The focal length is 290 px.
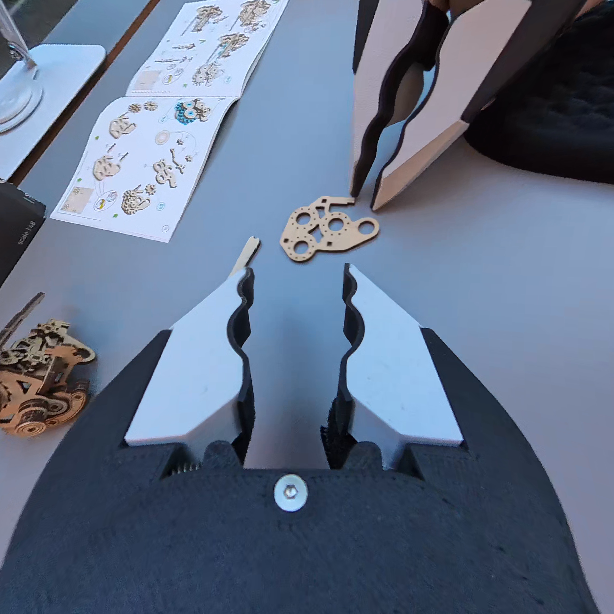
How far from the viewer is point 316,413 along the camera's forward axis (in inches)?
6.15

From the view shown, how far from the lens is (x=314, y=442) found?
152mm

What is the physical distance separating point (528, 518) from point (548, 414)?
0.110m

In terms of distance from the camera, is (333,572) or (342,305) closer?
(333,572)

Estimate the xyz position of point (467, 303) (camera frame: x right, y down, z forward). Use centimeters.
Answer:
(8.7, -0.3, 15.7)

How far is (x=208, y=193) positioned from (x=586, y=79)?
0.250 m

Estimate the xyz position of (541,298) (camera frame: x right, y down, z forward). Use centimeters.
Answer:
(12.0, -0.5, 15.1)

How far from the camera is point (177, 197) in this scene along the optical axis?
0.225 m

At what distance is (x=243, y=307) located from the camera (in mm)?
103

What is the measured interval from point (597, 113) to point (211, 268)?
0.794 feet

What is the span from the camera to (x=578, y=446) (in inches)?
5.13

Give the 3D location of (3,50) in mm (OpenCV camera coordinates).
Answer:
(-2577, -2178, 2237)

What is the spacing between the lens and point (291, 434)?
155mm

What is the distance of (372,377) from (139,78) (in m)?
0.390

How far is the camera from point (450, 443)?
6.4 cm

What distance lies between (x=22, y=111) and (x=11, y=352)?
333mm

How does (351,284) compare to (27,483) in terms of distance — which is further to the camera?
(27,483)

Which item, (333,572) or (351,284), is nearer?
(333,572)

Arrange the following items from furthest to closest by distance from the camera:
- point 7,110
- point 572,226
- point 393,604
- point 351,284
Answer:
point 7,110 → point 572,226 → point 351,284 → point 393,604

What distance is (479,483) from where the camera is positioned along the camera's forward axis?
0.188ft

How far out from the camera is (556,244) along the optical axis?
0.515 feet

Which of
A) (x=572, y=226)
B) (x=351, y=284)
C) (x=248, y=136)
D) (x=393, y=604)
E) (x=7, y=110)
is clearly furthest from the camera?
(x=7, y=110)

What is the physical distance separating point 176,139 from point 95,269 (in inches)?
5.12
